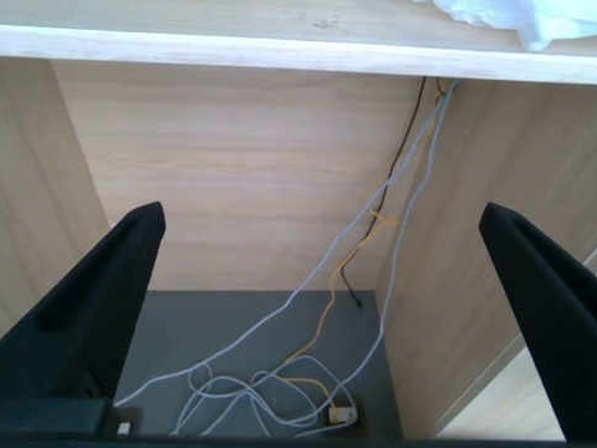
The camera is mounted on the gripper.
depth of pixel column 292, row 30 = 25.9cm
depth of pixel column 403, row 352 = 101.3cm
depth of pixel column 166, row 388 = 103.2cm
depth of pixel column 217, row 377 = 105.7cm
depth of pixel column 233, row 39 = 24.4cm
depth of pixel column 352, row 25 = 27.0cm
